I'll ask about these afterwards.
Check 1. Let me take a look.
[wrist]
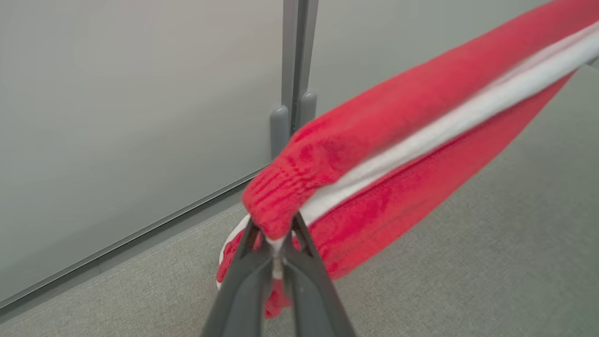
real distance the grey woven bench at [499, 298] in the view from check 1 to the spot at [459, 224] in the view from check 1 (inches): 3
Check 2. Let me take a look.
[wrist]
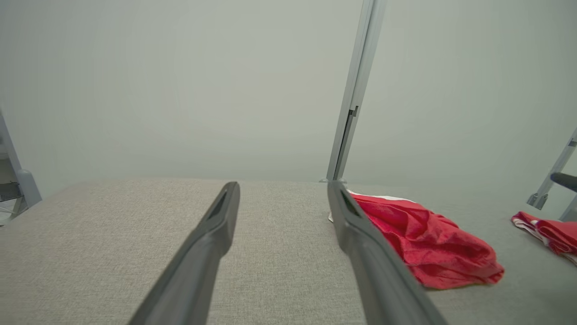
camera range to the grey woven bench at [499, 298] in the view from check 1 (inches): 10
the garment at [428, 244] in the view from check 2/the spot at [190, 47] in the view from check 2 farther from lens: spot at [190, 47] in the view from check 2
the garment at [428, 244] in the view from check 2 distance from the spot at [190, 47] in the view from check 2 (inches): 26
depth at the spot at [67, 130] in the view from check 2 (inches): 24
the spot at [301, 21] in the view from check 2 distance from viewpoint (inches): 23
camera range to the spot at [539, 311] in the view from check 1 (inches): 10
